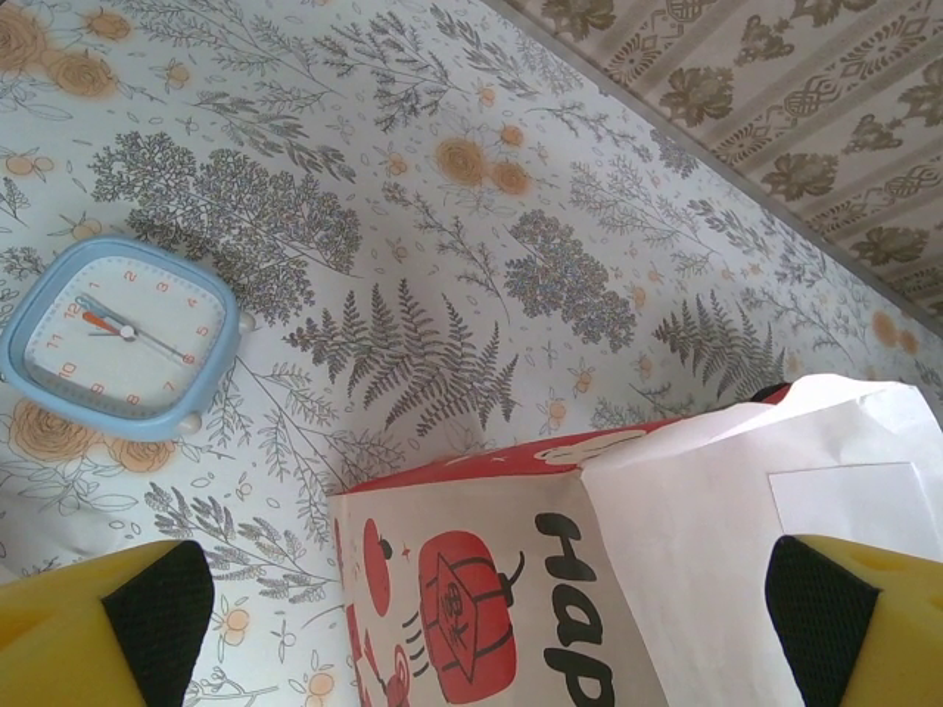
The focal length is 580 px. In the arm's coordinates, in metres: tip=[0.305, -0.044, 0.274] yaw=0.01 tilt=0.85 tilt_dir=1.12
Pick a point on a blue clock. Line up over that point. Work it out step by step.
Blue clock: at (118, 354)
Spot straight below the gripper: (277, 539)
Error right in the picture ~ -0.085 m
Error up in the picture ~ 0.088 m
Picture right, in the arm's axes = (cos(yaw), sin(yaw)) = (cos(0.01), sin(0.01)) = (1.000, 0.010)
Picture up, in the arm's axes = (-sin(yaw), cos(yaw)) = (-0.010, 1.000)
Move = error right * picture right + error up * picture up = -0.085 * (1.000, 0.010) + 0.088 * (-0.010, 1.000) = (-0.086, 0.087) m
Target = tip + move = (0.305, -0.044) + (-0.086, 0.087) = (0.219, 0.043) m
Distance to move = sqrt((-0.086)**2 + 0.087**2) = 0.122 m
Lined up before the move (within 0.02 m)? 0.122 >= 0.02, so no
